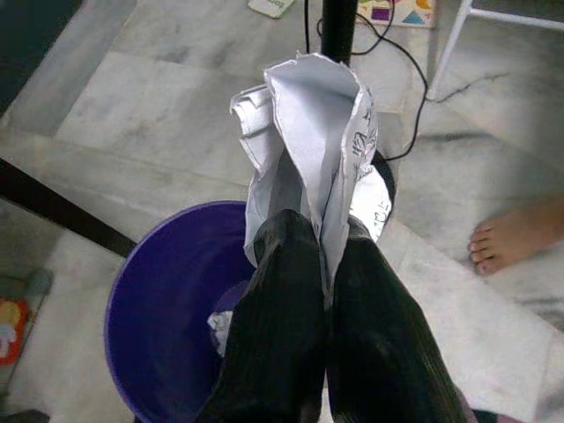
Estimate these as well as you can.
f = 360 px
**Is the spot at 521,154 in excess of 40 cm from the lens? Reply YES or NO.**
YES

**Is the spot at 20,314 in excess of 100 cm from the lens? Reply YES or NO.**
NO

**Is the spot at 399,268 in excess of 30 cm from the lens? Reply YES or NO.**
YES

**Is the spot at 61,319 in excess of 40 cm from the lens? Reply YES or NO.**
YES

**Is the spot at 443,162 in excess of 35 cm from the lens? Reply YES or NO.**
YES

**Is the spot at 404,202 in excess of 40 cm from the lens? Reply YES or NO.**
YES

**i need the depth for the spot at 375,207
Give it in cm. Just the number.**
12.8

